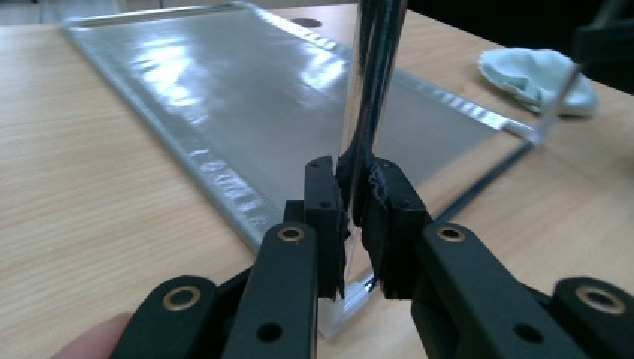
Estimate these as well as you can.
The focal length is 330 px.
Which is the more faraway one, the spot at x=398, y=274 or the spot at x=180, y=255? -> the spot at x=180, y=255
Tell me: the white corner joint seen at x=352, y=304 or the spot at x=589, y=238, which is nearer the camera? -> the white corner joint seen at x=352, y=304
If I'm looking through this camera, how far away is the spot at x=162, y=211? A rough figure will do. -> 19cm
